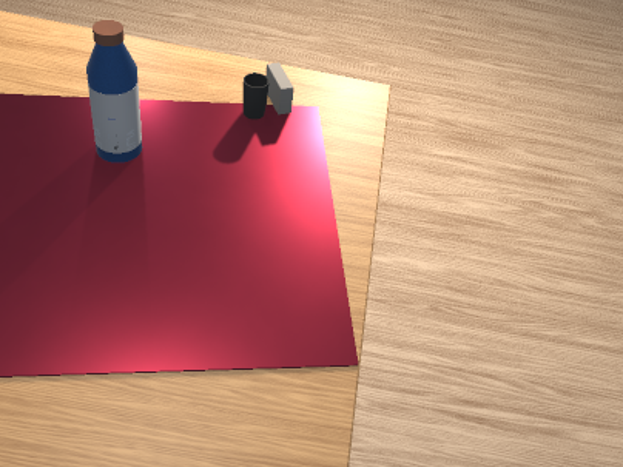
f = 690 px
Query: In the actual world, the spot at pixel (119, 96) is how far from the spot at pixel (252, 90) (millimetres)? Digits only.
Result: 175
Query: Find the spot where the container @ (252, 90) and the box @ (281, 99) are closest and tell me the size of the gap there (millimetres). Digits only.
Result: 14
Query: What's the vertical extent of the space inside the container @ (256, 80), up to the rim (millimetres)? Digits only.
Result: 47
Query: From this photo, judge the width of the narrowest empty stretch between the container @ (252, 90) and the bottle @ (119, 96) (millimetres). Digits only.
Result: 135
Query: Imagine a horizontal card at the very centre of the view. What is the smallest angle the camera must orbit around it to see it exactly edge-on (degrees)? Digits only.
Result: 48
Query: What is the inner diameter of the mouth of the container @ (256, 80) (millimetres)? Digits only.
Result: 29
